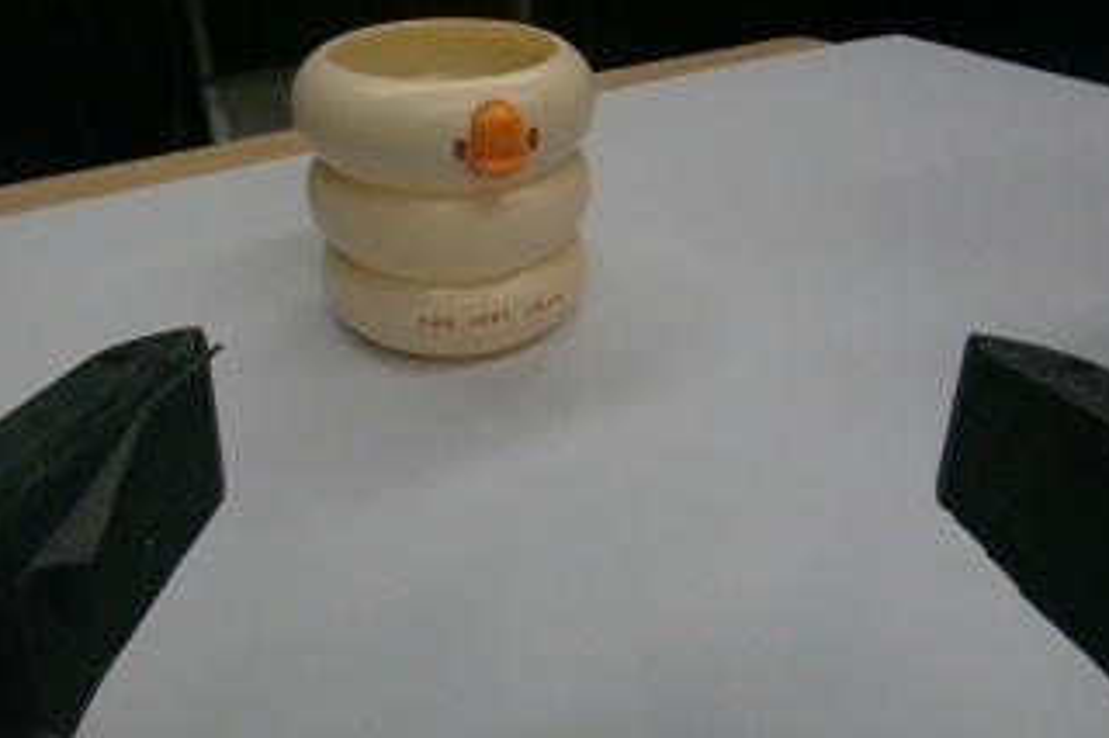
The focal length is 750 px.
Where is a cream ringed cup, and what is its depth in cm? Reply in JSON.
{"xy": [445, 181], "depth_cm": 22.6}
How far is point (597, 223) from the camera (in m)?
0.361
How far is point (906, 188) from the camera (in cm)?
39.1
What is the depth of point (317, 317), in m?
0.294
